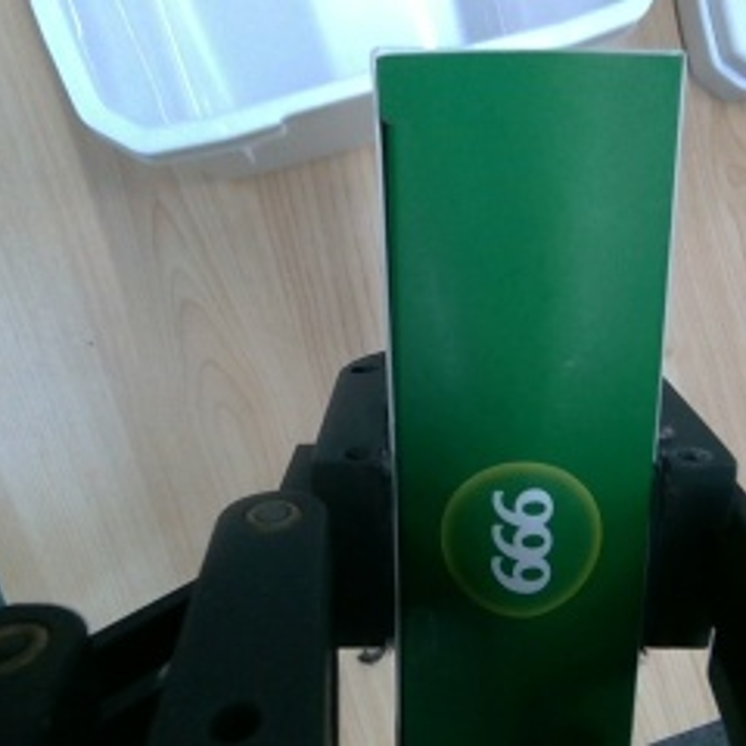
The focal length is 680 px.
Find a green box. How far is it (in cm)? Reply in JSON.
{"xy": [529, 135], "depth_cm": 6.5}
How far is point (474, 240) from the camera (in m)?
0.068
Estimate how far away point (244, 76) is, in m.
0.305
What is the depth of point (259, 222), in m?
0.316
